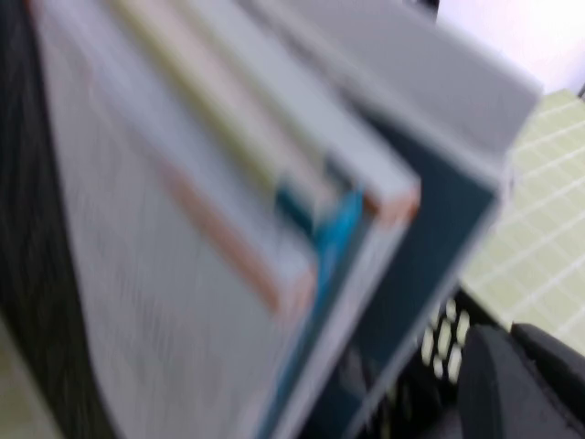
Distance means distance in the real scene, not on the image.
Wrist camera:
**Question:** Please give distance of point x=60, y=282 from point x=411, y=399.
**Answer:** Looks like 227 mm.

**Question:** Report the depth value at point x=32, y=394.
**Answer:** Point x=32, y=394 sits about 396 mm away.

**Question:** If I'm looking through this camera, how far away is point x=60, y=282?
**Answer:** Looks like 266 mm.

**Question:** the depth at point x=488, y=330?
**Answer:** 110 mm.

